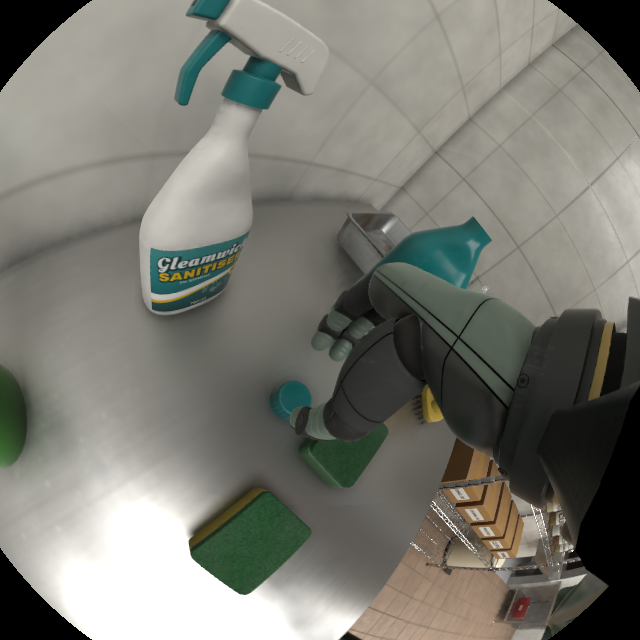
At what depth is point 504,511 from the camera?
64.4cm

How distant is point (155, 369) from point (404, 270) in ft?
0.74

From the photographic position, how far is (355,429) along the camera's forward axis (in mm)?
106

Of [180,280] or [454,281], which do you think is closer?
[180,280]

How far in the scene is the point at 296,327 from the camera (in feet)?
1.00

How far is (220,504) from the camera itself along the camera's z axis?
0.504ft

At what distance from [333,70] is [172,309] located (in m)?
0.38

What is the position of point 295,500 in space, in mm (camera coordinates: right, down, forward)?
(-25, 182, 190)

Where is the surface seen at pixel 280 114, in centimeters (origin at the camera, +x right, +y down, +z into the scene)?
(-5.6, -29.3, 24.5)

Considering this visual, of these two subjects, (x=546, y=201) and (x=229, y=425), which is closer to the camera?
(x=229, y=425)

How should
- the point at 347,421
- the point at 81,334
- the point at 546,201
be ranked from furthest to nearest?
the point at 546,201 > the point at 81,334 > the point at 347,421

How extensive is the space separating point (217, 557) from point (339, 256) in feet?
1.56

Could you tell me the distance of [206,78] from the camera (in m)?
0.14

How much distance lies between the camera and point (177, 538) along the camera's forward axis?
11.3 cm

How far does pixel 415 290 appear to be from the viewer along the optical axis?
0.318ft

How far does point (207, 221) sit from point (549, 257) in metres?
0.95

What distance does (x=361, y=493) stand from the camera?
0.23 meters

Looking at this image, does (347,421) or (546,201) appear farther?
(546,201)

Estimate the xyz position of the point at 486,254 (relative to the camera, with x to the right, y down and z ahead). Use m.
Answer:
(0.587, -0.231, 0.671)

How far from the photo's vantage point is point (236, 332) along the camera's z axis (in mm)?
254

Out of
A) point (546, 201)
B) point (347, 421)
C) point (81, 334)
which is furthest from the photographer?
point (546, 201)

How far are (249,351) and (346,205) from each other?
530 millimetres

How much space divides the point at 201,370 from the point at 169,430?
6.9 cm
